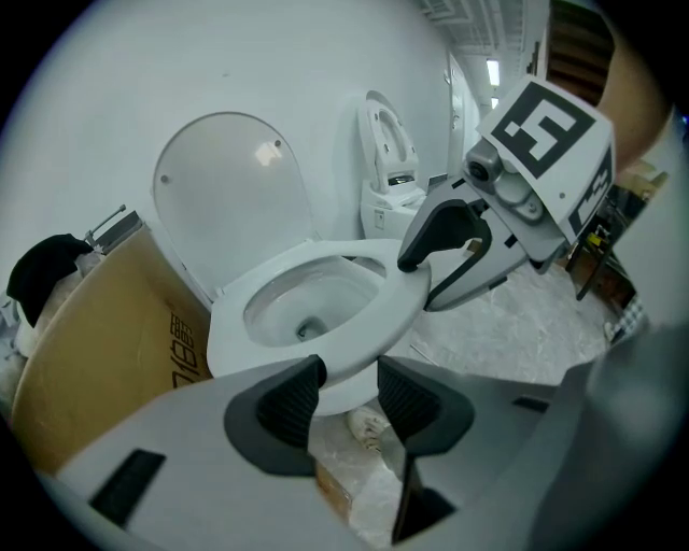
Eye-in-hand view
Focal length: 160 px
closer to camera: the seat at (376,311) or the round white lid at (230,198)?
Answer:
the seat
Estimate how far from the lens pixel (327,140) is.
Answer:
646 millimeters
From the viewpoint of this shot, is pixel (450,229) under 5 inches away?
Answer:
no
